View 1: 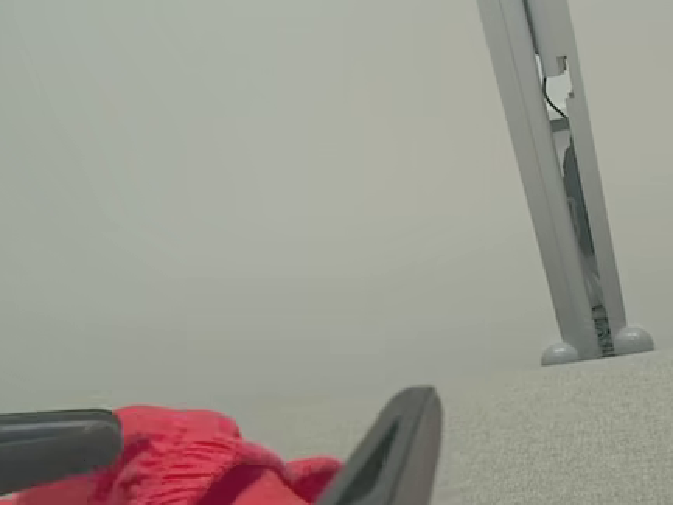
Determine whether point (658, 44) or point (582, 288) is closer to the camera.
point (658, 44)
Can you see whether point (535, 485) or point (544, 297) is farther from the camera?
point (544, 297)
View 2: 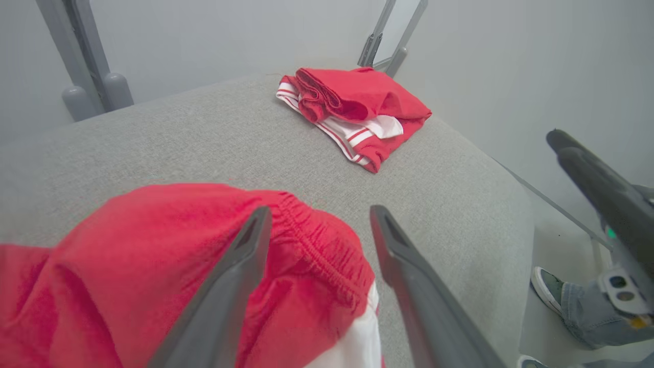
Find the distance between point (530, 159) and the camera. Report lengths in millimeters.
819
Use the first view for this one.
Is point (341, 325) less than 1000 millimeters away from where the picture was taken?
Yes
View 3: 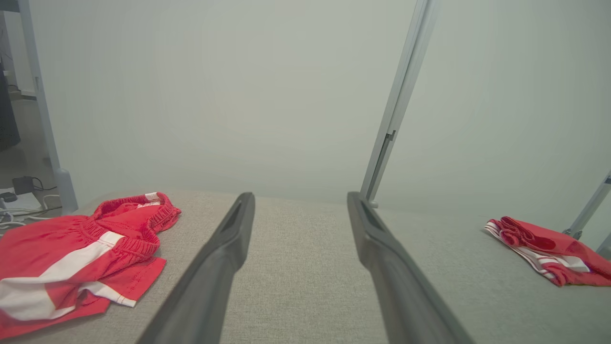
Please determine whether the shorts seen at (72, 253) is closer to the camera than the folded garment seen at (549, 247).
Yes
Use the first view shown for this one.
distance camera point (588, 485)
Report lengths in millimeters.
298
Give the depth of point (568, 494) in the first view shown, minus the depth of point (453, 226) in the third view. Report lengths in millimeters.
-203
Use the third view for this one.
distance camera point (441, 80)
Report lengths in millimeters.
690
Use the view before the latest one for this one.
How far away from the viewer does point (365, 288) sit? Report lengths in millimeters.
126
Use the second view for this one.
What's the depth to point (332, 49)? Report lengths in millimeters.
931
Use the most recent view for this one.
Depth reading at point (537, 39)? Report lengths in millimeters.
657
